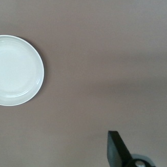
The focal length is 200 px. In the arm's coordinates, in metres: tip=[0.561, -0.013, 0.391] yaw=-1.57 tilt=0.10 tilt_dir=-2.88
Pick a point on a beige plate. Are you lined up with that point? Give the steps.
Beige plate: pixel (6, 70)
Spot straight below the gripper: (54, 53)
Error right in the image: about -0.135 m
Error up in the image: about -0.045 m
Image right, in the arm's axes = (cos(yaw), sin(yaw)) = (cos(-1.57), sin(-1.57)) = (0.001, -1.000)
Image up, in the arm's axes = (-sin(yaw), cos(yaw)) = (1.000, 0.001)
Move = error right * image right + error up * image up = -0.135 * (0.001, -1.000) + (-0.045) * (1.000, 0.001) = (-0.045, 0.135) m
Target = tip + move = (0.561, -0.013) + (-0.045, 0.135) = (0.516, 0.122) m
Distance to move = sqrt((-0.045)^2 + 0.135^2) = 0.142 m
Lined up (within 0.02 m)? 0.142 >= 0.02, so no
